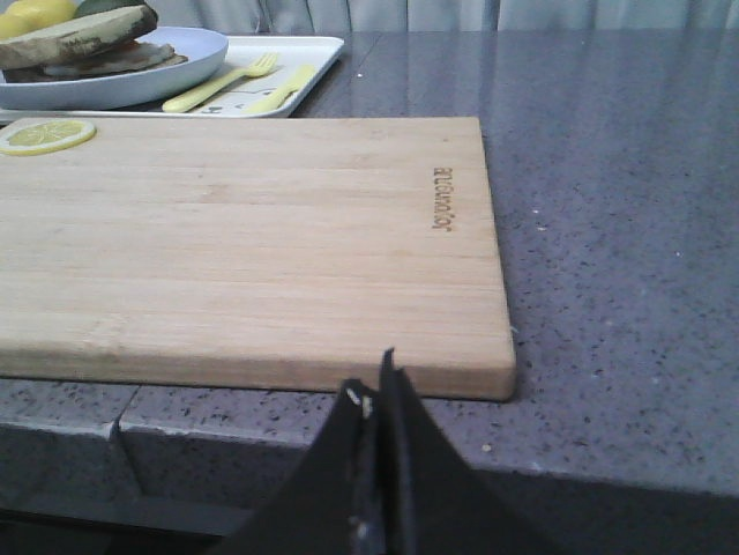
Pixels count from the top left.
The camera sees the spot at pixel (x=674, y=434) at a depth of 6.9 inches.
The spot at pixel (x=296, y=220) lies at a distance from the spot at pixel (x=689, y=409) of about 6.9 inches.
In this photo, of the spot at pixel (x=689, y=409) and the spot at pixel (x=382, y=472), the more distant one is the spot at pixel (x=689, y=409).
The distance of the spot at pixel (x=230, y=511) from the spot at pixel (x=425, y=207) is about 6.1 inches.
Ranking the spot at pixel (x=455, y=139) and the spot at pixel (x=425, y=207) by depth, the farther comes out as the spot at pixel (x=455, y=139).
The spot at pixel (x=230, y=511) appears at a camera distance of 7.7 inches.
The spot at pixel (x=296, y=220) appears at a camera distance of 10.6 inches.
